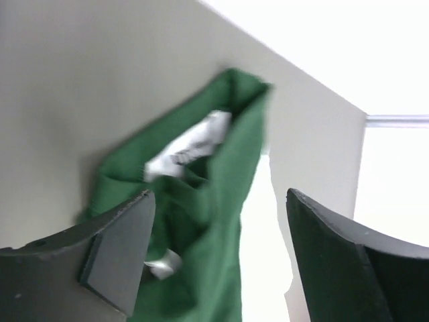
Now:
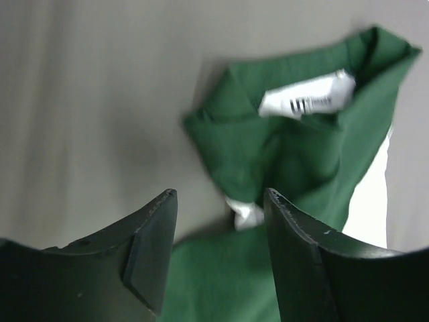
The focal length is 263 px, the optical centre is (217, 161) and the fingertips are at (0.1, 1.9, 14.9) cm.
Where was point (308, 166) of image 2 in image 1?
[190, 217]
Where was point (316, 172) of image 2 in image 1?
[197, 222]
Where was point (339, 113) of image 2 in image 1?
[211, 159]
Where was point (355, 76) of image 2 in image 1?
[229, 109]
